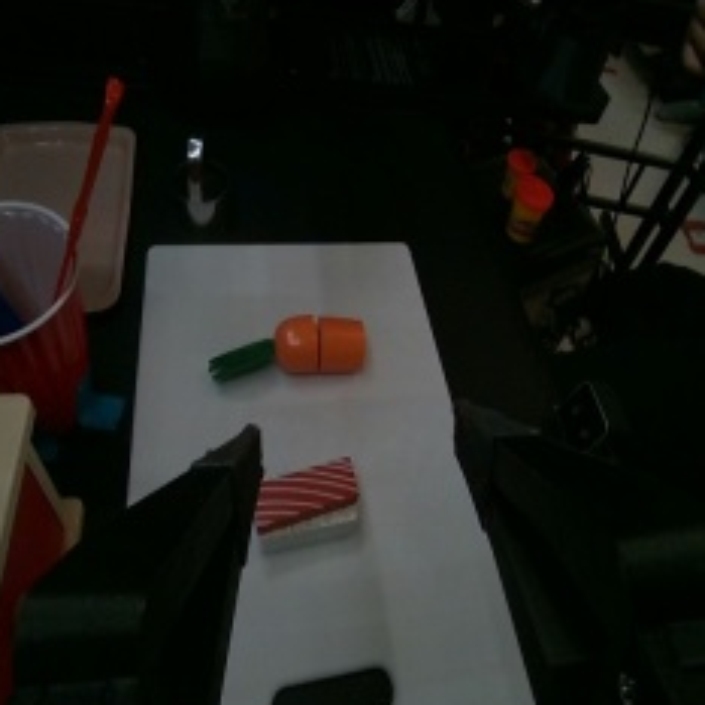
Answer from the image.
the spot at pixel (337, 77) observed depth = 24 in
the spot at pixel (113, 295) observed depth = 16 in
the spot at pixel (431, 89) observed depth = 25 in
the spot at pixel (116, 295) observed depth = 16 in
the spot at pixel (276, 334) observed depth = 15 in
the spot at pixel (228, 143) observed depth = 21 in
